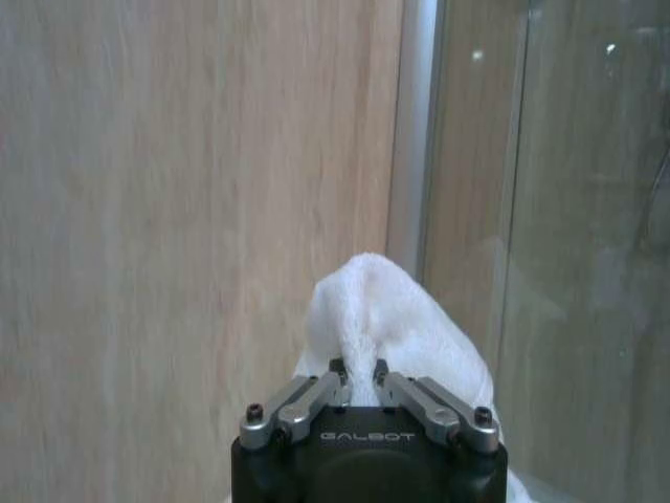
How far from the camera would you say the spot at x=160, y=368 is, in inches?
The spot at x=160, y=368 sits about 8.8 inches away.
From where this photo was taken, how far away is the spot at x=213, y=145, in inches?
Estimated at 9.1 inches.
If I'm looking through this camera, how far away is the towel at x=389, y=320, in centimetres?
21.7 centimetres from the camera.
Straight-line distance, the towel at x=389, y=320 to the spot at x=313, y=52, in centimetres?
I get 19.0 centimetres.
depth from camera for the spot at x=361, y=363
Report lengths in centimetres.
It's about 19.0 centimetres away.
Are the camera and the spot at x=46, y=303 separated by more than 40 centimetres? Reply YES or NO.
NO
